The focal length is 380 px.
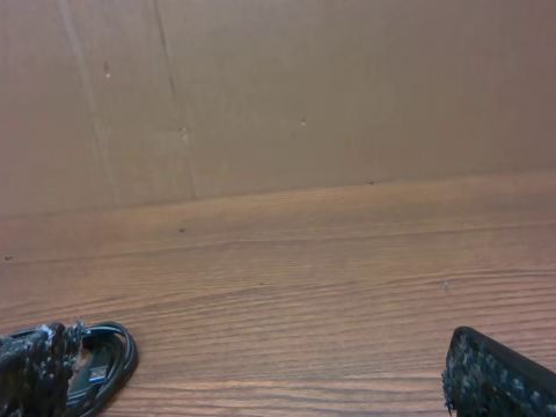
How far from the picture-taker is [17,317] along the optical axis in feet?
1.33

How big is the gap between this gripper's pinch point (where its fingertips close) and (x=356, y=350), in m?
0.25

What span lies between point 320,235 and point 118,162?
0.37m

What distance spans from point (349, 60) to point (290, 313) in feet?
1.24

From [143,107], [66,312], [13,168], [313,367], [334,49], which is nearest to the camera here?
[313,367]

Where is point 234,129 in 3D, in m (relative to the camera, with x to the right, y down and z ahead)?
(-0.069, -0.127, 0.597)

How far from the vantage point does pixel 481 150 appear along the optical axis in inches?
23.59

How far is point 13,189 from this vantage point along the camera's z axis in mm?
653

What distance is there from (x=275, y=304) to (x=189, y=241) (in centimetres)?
18.8

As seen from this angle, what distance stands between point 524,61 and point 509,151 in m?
0.13

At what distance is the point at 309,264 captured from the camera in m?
0.44

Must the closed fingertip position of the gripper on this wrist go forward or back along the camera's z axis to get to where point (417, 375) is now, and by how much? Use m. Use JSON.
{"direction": "forward", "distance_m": 0.195}

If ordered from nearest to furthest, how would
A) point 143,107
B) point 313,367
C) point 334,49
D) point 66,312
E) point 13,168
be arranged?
1. point 313,367
2. point 66,312
3. point 334,49
4. point 143,107
5. point 13,168

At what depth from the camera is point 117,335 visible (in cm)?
34.5

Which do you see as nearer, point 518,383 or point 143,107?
point 518,383

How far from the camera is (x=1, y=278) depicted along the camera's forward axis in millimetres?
485

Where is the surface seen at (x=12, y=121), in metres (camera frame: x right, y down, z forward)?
(-0.439, -0.145, 0.601)

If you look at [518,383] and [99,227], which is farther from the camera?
[99,227]

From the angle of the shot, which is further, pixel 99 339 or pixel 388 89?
pixel 388 89

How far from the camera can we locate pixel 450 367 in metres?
0.10

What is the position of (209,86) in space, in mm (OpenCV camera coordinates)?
(-106, -187, 571)

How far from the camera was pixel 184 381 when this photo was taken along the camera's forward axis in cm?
30.8

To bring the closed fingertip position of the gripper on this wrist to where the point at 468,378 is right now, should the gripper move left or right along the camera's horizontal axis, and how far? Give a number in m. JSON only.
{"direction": "right", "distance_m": 0.047}

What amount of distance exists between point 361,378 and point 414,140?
0.41 m

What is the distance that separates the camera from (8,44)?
0.55 meters

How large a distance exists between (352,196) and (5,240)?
21.97 inches

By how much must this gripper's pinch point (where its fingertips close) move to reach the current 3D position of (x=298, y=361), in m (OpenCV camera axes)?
(0.020, 0.094, 0.220)
